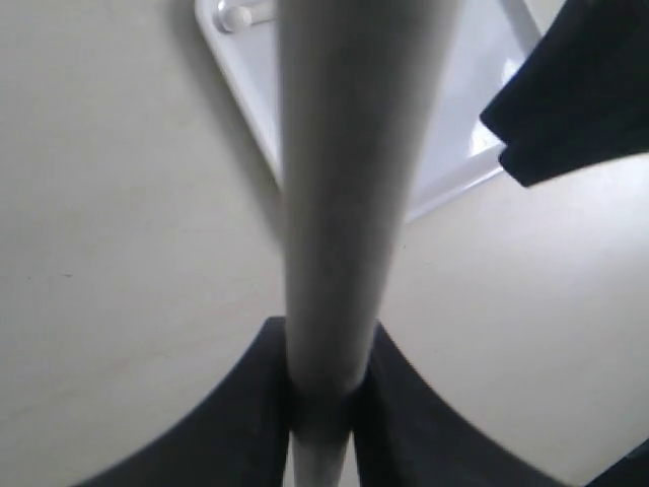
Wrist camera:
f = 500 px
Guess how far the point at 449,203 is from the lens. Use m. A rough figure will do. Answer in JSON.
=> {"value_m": 0.36}
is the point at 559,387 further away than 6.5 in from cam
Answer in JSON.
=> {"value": true}
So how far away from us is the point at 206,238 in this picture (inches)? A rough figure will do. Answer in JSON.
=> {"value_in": 12}
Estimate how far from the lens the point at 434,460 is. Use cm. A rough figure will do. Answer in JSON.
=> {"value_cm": 6}
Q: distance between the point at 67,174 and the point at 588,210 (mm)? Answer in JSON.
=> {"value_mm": 375}
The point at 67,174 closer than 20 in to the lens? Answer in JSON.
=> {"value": true}
